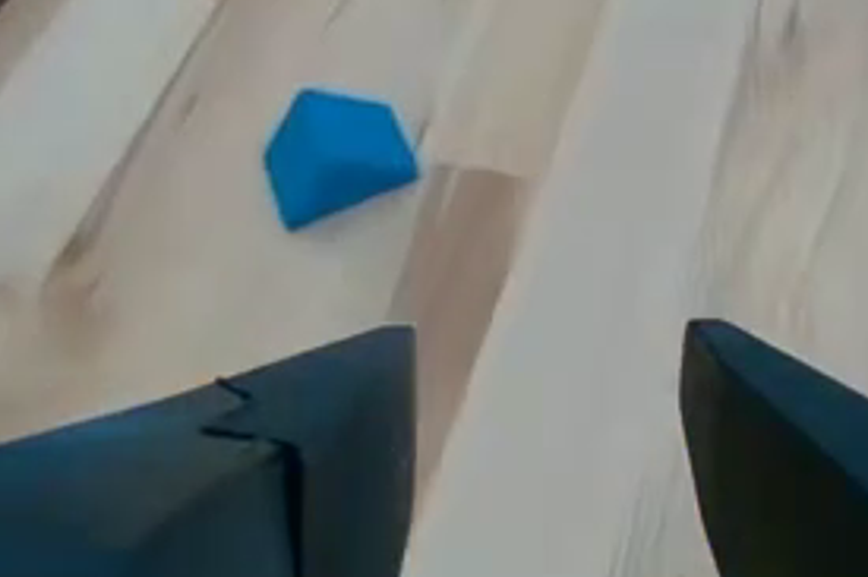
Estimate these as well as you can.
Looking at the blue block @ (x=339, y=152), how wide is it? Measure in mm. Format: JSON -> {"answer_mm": 39}
